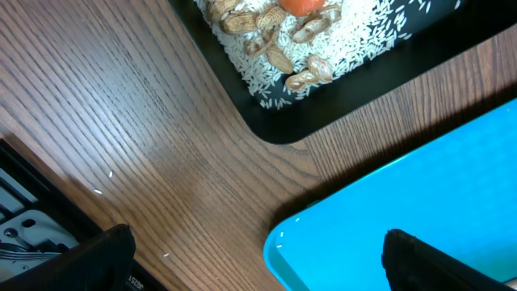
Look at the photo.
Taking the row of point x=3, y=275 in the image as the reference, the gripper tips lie above it.
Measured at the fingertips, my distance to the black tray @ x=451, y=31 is 18cm.
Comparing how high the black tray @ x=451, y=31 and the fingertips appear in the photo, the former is higher.
